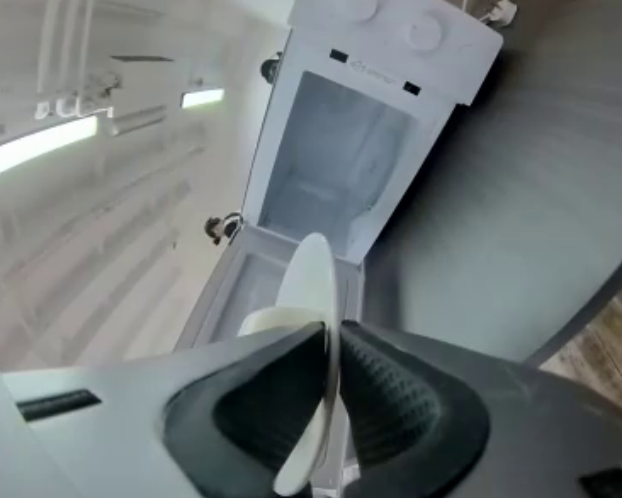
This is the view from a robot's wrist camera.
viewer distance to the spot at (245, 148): 5.17 meters
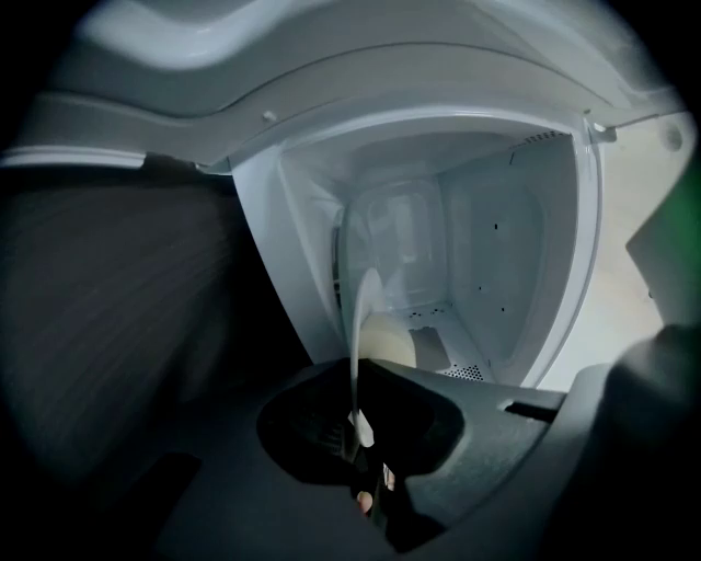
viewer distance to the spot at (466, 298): 0.28 meters
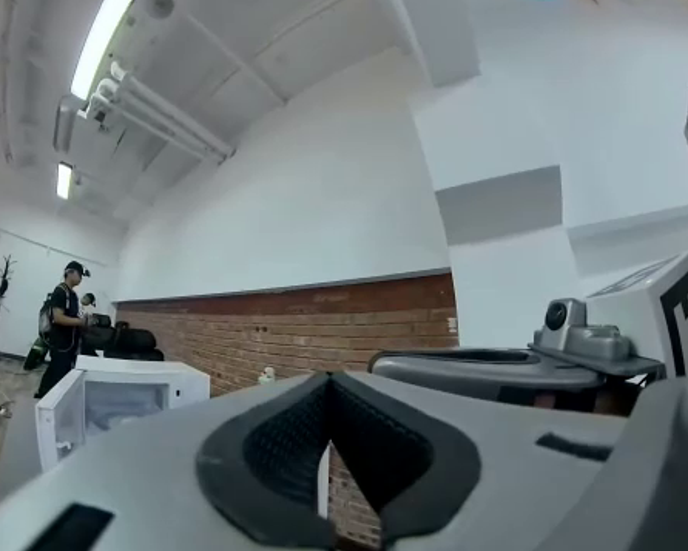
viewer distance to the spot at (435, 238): 0.91 meters
